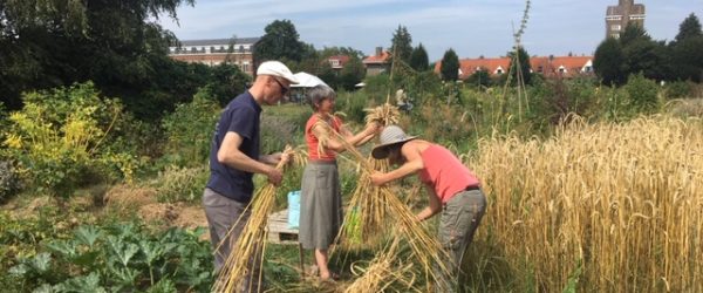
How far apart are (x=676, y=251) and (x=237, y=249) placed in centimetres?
222

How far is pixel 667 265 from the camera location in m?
3.00

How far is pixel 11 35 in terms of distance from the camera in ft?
34.4

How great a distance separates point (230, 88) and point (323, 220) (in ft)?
42.1

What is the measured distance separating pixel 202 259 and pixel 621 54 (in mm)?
51552

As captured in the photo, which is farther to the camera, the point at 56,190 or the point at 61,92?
the point at 61,92

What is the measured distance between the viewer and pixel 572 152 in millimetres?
3760

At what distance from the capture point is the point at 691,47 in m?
50.9

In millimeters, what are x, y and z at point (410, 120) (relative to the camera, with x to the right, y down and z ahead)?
(1037, -462, 10391)

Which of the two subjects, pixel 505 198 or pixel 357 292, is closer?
pixel 357 292

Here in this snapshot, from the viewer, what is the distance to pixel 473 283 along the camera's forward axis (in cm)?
357

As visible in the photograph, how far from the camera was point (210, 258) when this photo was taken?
3793 millimetres

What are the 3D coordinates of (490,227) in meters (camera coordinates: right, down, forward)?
(0.89, 0.52, 3.80)

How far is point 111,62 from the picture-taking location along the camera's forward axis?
11602mm

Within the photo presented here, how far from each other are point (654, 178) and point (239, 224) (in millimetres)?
2202

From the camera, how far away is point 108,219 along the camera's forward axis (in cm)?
536

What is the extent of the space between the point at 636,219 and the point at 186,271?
2493 mm

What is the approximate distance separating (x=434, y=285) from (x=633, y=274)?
1.03 m

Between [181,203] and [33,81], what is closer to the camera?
[181,203]

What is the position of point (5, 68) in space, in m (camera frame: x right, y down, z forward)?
(-5.64, -1.27, 9.66)

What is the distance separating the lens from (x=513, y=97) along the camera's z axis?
910 cm

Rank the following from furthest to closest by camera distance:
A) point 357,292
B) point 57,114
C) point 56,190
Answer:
1. point 57,114
2. point 56,190
3. point 357,292

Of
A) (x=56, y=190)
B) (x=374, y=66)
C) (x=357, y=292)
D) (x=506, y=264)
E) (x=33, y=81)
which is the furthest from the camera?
(x=374, y=66)
